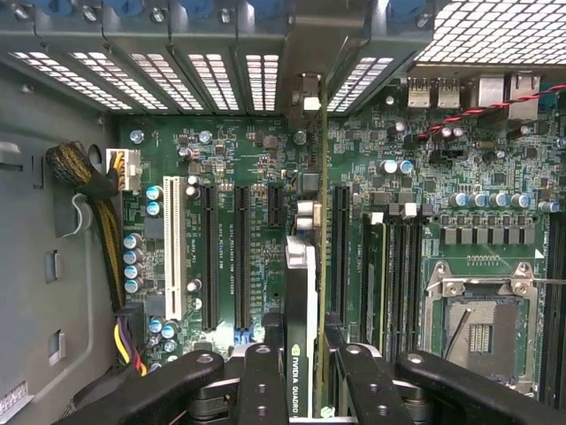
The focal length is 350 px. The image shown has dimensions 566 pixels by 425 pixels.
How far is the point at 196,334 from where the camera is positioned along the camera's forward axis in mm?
224

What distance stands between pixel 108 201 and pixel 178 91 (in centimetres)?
7.5

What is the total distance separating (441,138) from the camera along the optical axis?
214mm

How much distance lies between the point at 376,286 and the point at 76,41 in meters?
0.197

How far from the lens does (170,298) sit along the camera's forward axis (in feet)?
0.682

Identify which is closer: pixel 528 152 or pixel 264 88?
pixel 264 88

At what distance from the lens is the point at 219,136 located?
216mm

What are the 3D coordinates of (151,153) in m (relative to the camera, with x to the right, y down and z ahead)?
(-0.081, -0.039, 0.215)

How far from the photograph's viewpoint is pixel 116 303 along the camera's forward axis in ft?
0.706

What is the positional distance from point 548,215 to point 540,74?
3.61 inches

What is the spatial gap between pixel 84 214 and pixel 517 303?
0.874 feet

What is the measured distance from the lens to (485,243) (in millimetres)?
222

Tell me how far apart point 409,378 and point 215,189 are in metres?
0.154

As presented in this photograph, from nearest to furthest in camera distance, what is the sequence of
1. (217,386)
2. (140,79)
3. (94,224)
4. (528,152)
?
(217,386), (140,79), (94,224), (528,152)

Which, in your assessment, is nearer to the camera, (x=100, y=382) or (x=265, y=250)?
(x=100, y=382)

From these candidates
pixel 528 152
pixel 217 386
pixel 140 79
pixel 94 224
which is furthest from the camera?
pixel 528 152

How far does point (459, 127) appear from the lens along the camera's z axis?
217 millimetres

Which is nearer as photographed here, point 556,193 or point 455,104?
point 455,104

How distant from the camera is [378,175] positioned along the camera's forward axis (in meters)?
0.221

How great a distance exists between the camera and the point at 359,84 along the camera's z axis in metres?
0.154

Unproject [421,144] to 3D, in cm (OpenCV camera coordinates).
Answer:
(8.8, -4.5, 21.9)

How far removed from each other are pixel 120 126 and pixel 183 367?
6.67 inches

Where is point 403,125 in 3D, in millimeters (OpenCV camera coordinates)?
(73, -55, 208)
